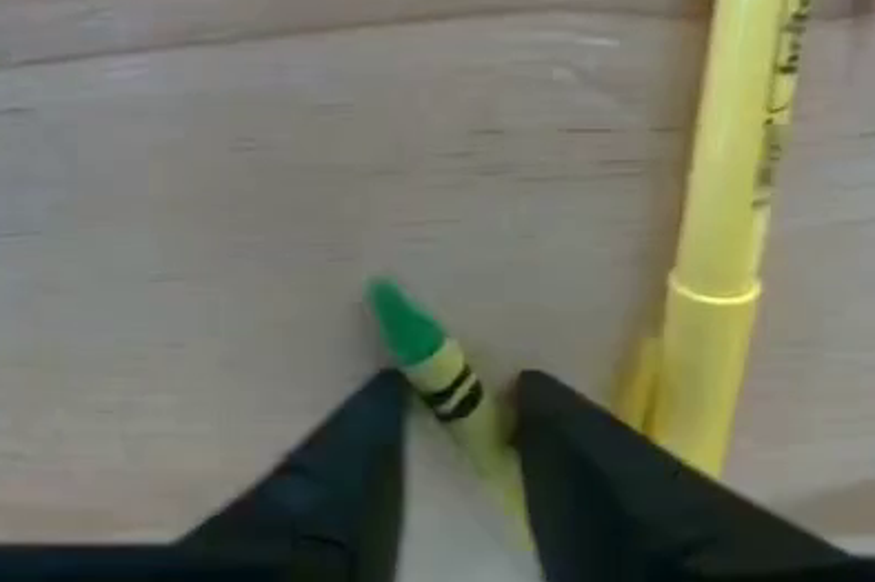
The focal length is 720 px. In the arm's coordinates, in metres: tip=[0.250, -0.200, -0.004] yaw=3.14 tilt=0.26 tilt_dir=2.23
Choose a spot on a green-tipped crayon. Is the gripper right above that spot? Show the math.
Green-tipped crayon: at (431, 352)
Going straight down, the gripper lands at: (469, 406)
Gap right in the picture ≈ -0.007 m
Gap up in the picture ≈ 0.016 m
Picture right, in the arm's axes = (cos(yaw), sin(yaw)) = (cos(3.14), sin(3.14)) = (-1.000, 0.002)
Picture up, in the arm's axes = (-sin(yaw), cos(yaw)) = (-0.002, -1.000)
Move = gap right * picture right + gap up * picture up = -0.007 * (-1.000, 0.002) + 0.016 * (-0.002, -1.000) = (0.007, -0.016) m
New position = tip + move = (0.250, -0.200) + (0.007, -0.016) = (0.257, -0.216) m
Distance to move = sqrt(0.007^2 + (-0.016)^2) = 0.017 m
Lined up (within 0.02 m)? 0.017 < 0.02, so yes
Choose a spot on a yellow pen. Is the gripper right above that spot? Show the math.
Yellow pen: at (731, 143)
Going straight down, the gripper lands at: (469, 406)
Gap right in the picture ≈ 0.026 m
Gap up in the picture ≈ 0.045 m
Picture right, in the arm's axes = (cos(yaw), sin(yaw)) = (cos(3.14), sin(3.14)) = (-1.000, 0.002)
Picture up, in the arm's axes = (-sin(yaw), cos(yaw)) = (-0.002, -1.000)
Move = gap right * picture right + gap up * picture up = 0.026 * (-1.000, 0.002) + 0.045 * (-0.002, -1.000) = (-0.026, -0.045) m
New position = tip + move = (0.250, -0.200) + (-0.026, -0.045) = (0.224, -0.245) m
Distance to move = sqrt((-0.026)^2 + (-0.045)^2) = 0.052 m
Lined up (within 0.02 m)? 0.052 >= 0.02, so no
